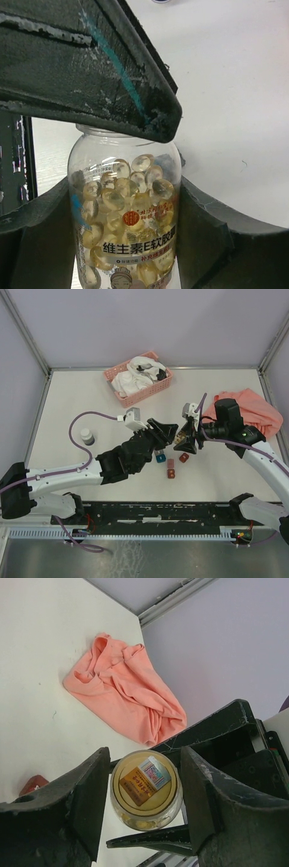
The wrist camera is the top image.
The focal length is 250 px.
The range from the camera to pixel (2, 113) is 40.0 centimeters.
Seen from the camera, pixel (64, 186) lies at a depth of 11.3 centimeters.
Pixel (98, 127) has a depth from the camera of 7.8 centimeters.
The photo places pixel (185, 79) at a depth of 40.6 centimeters.
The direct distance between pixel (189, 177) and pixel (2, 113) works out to 31.8 centimeters.
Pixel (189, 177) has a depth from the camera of 35.9 centimeters.
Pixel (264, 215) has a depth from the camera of 34.1 centimeters.
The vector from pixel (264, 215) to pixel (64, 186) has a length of 31.1 centimeters.
